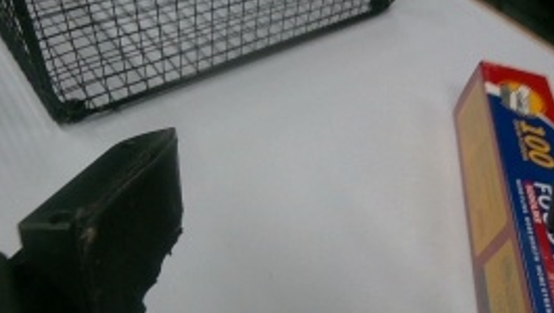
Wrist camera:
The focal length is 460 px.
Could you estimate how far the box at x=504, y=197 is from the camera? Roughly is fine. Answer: 24 centimetres
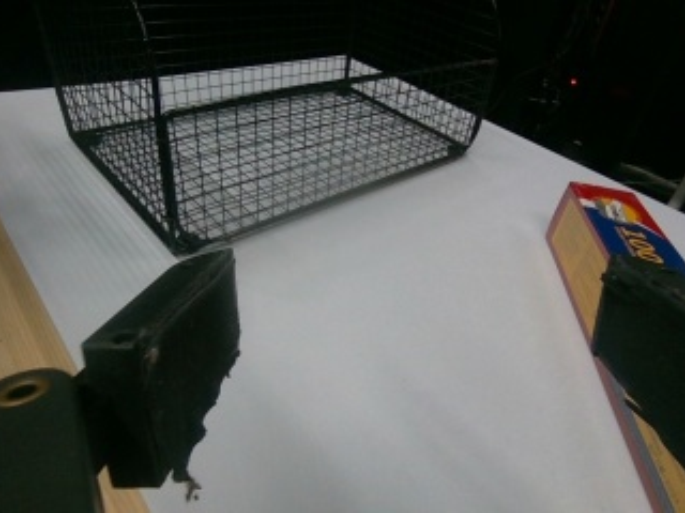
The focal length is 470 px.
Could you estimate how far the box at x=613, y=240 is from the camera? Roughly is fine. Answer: 29 centimetres
